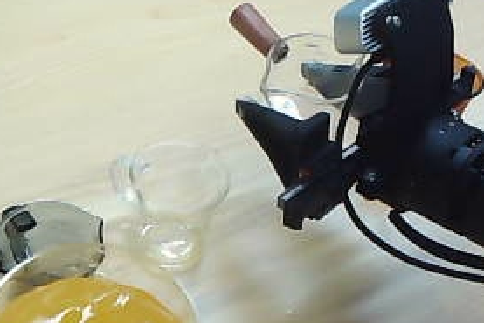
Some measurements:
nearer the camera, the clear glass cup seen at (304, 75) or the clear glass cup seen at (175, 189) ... The clear glass cup seen at (304, 75).
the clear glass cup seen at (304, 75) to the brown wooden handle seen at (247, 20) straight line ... 7.0 centimeters.
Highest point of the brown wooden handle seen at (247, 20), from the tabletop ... 10.6 centimeters.
